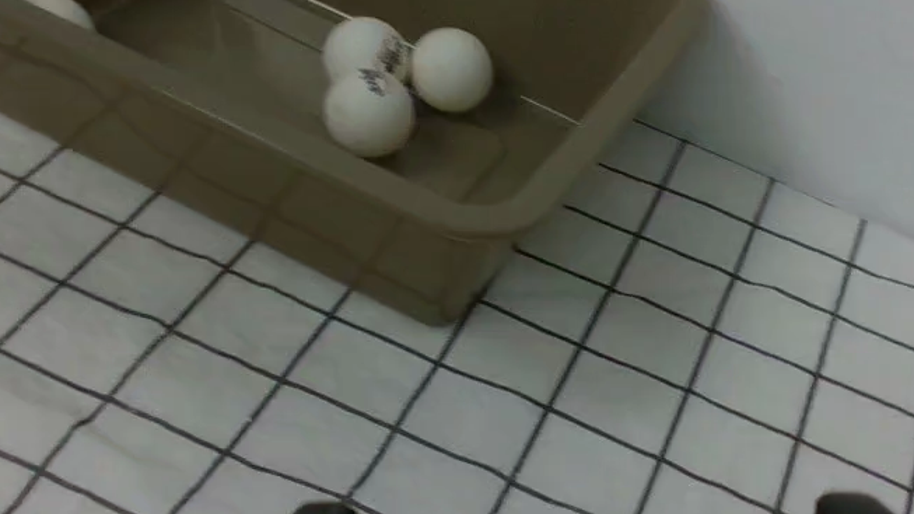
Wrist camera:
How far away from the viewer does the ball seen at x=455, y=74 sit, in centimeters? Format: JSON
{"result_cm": 61}
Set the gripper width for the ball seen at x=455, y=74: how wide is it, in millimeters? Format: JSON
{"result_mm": 39}
